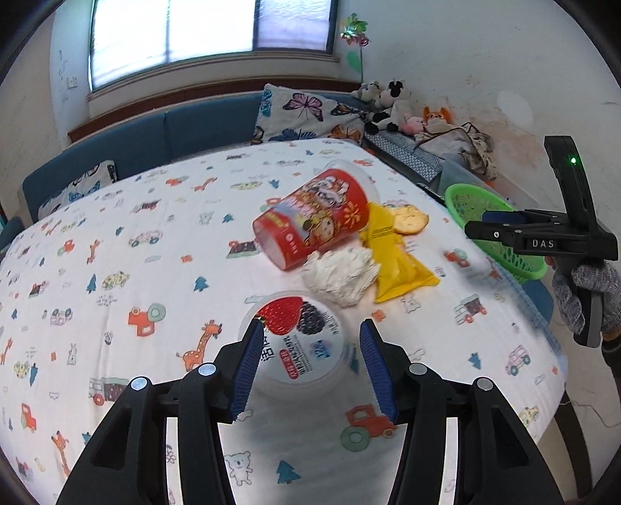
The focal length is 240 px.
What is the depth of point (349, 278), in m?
0.183
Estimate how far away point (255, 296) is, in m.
0.218
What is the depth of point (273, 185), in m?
0.362
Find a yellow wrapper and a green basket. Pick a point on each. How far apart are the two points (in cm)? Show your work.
Yellow wrapper: pixel (402, 272), depth ≈ 21.0 cm
Green basket: pixel (466, 202), depth ≈ 45.6 cm
Difference across the image ≈ 31.7 cm
Depth difference = 45.6 − 21.0 = 24.6 cm
Distance = √(difference across the image² + depth difference²) = √(31.7² + 24.6²) = 40.1 cm
